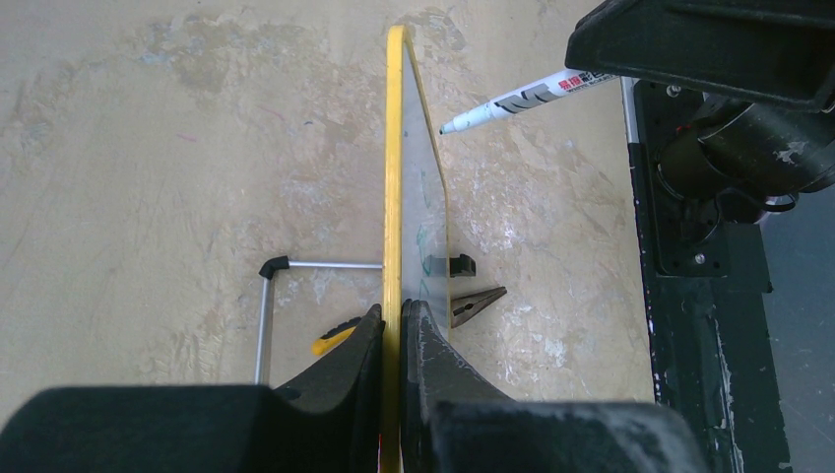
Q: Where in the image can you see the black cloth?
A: No black cloth in view, so I can't say.
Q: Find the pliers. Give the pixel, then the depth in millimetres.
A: <478, 304>, 348 millimeters
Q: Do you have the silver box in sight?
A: No
